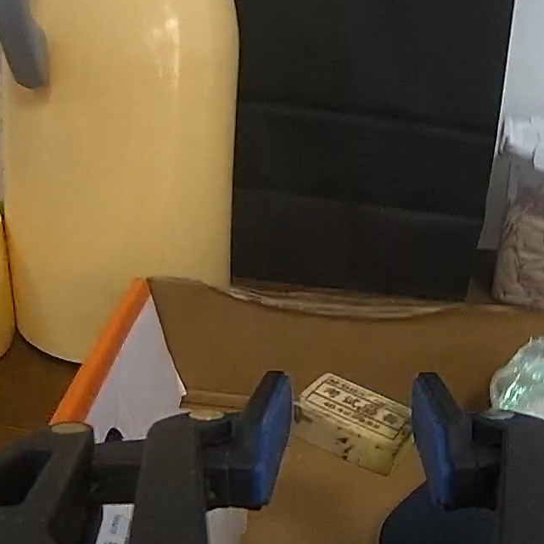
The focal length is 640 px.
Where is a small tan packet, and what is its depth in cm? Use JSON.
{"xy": [359, 417], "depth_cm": 14.7}
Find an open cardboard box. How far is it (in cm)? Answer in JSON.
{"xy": [323, 344], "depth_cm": 30.7}
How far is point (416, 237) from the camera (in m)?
0.46
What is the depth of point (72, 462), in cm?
8.1
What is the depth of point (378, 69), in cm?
42.2
